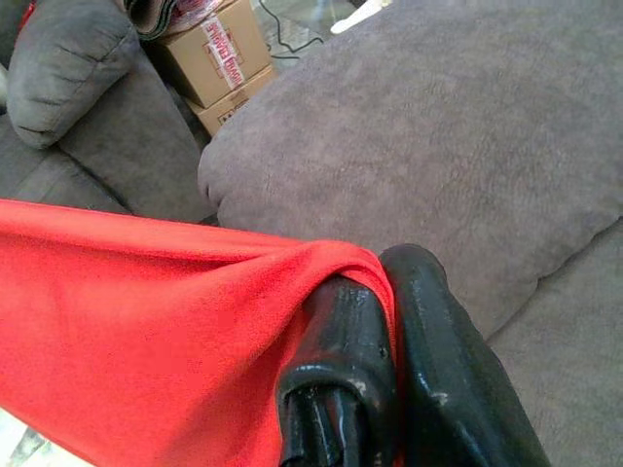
- the point at (516, 116) z-depth: 0.261m
- Euclidean the point at (408, 92)–the point at (582, 195): 0.138m
- Euclidean distance the point at (186, 160) to the point at (516, 116): 0.730m
